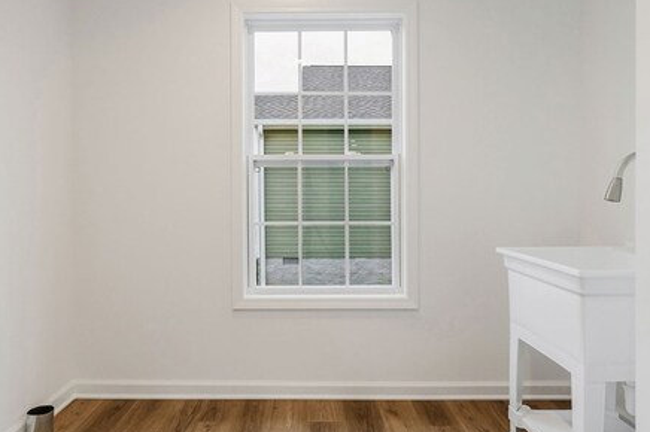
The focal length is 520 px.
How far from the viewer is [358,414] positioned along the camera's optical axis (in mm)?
2679

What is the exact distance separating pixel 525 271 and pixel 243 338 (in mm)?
1545

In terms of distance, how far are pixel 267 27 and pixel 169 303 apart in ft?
5.51

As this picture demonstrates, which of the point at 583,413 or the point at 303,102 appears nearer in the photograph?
the point at 583,413

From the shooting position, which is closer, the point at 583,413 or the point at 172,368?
the point at 583,413

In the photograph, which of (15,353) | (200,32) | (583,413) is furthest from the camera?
(200,32)

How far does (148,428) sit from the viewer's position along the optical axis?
97.9 inches

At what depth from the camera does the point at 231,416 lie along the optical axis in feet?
8.67

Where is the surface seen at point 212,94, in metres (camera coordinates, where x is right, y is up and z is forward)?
(-0.63, 0.68, 2.84)

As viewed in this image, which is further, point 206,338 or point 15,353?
point 206,338

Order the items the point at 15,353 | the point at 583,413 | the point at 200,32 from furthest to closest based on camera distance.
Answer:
the point at 200,32
the point at 15,353
the point at 583,413

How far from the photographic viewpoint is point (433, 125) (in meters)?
2.90

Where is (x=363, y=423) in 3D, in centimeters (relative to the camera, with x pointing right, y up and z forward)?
(18, -102, 257)

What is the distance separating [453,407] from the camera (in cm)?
279

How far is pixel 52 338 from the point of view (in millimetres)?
2650

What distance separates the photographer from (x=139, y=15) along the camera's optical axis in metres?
2.82

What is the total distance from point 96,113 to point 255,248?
117 centimetres

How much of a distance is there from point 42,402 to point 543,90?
10.2ft

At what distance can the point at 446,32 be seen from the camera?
113 inches

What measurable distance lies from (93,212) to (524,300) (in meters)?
2.26

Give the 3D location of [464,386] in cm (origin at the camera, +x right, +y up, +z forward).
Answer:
(77, -95, 292)

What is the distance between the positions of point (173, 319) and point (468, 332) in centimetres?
166

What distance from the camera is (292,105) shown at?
3.03 meters
